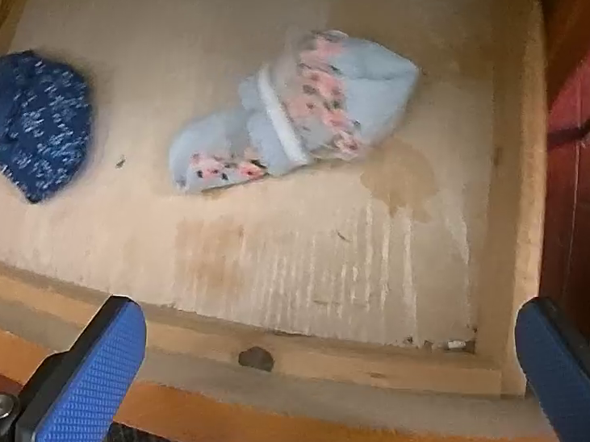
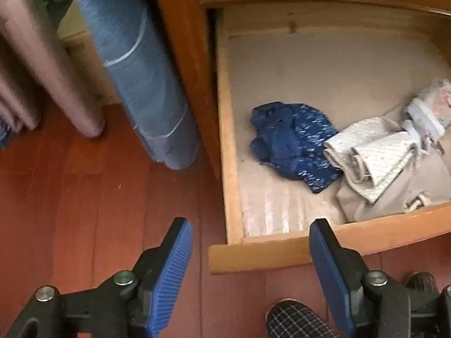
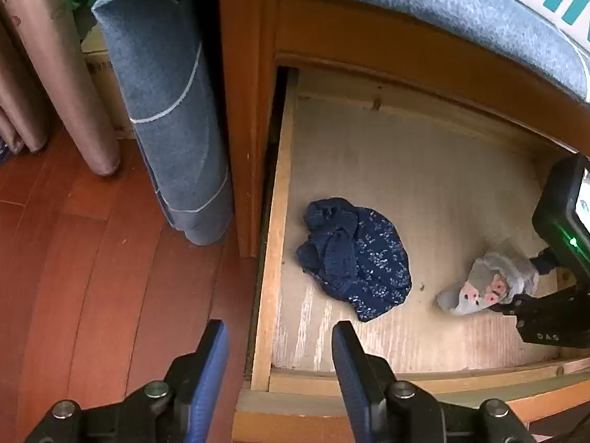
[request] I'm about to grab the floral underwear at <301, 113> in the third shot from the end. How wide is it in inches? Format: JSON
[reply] {"estimate_in": 2.3}
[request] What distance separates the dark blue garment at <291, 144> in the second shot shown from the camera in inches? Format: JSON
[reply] {"estimate_in": 10.3}
